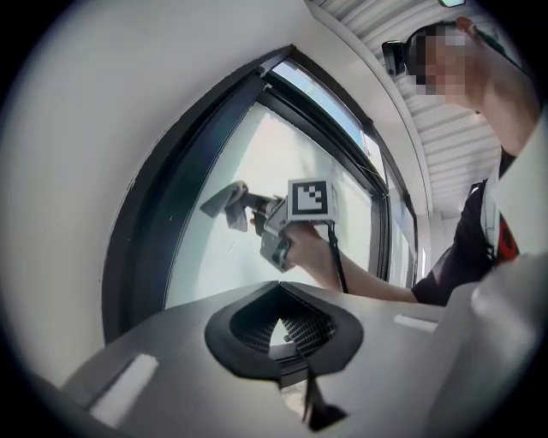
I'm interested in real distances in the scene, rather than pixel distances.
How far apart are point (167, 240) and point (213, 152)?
161 mm

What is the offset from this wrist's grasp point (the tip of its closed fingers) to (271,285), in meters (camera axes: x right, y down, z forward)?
(-0.011, -0.001, -0.015)

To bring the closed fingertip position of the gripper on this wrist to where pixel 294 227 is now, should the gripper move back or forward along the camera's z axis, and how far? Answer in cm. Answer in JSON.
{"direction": "forward", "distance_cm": 9.5}

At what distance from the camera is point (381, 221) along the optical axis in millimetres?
614

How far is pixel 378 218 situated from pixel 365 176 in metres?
0.27

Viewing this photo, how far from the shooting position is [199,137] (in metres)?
0.19

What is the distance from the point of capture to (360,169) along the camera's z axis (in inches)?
20.30

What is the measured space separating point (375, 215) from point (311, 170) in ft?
1.72

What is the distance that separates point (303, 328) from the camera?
7.4 cm

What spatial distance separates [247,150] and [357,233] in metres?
0.59

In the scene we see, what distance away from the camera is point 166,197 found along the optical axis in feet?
0.51

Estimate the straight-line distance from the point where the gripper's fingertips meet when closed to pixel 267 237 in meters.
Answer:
0.12

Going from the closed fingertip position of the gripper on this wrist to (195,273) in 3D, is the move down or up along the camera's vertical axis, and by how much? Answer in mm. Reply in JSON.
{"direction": "down", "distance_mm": 60}

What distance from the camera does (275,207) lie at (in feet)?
0.71

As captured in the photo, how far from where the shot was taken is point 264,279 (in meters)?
0.30

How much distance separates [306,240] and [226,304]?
15.7 centimetres

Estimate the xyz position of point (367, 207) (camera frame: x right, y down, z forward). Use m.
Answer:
(0.544, -0.066, 0.666)

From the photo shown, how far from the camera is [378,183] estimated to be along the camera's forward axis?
0.58m

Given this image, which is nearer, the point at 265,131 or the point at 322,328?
the point at 322,328

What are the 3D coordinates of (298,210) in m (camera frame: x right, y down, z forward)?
(0.034, -0.011, 0.186)

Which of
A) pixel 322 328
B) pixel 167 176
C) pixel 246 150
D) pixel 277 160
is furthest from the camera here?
pixel 277 160

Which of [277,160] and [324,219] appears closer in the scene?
[324,219]

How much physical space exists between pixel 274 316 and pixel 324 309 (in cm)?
5.1

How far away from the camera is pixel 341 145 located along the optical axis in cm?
44.8

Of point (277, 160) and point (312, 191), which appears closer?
point (312, 191)

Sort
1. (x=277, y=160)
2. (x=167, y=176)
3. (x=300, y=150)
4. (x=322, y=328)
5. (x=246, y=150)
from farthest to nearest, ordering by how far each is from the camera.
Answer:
(x=300, y=150) → (x=277, y=160) → (x=246, y=150) → (x=167, y=176) → (x=322, y=328)

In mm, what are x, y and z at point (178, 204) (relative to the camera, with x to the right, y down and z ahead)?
(-142, -22, 165)
